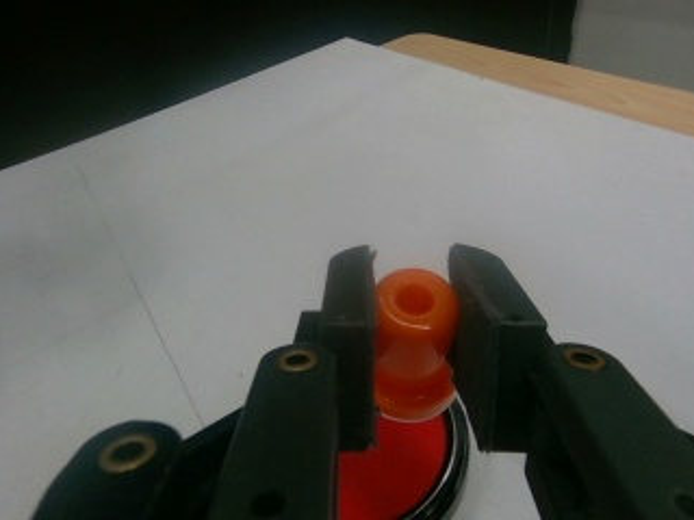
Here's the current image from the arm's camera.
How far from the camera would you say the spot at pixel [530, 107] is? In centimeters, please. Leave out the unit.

32.5

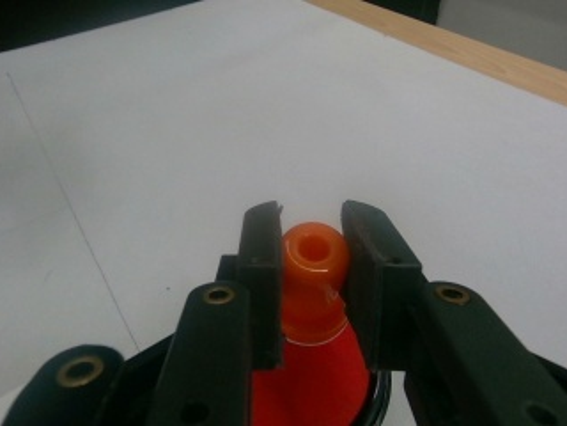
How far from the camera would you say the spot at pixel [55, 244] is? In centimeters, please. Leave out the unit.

18.9

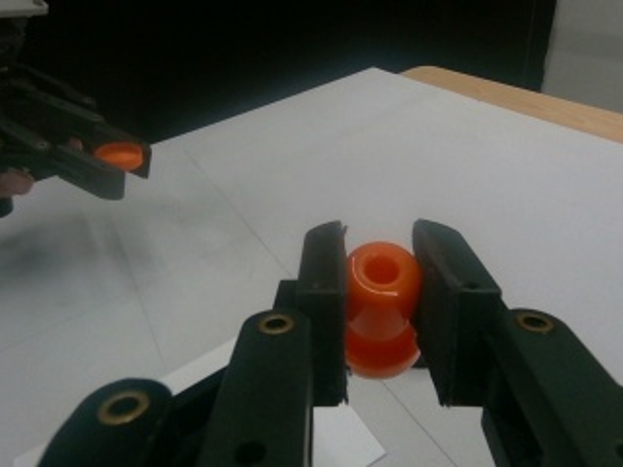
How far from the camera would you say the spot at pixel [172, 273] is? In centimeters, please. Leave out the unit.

31.4

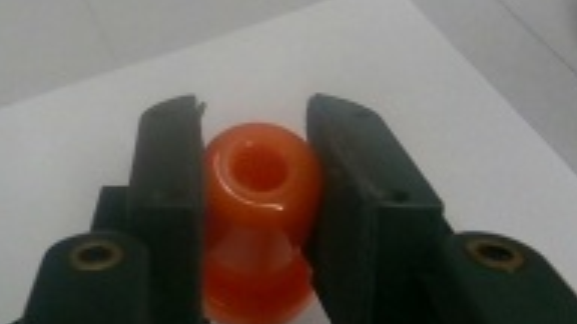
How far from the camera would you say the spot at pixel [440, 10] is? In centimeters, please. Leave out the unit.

16.3

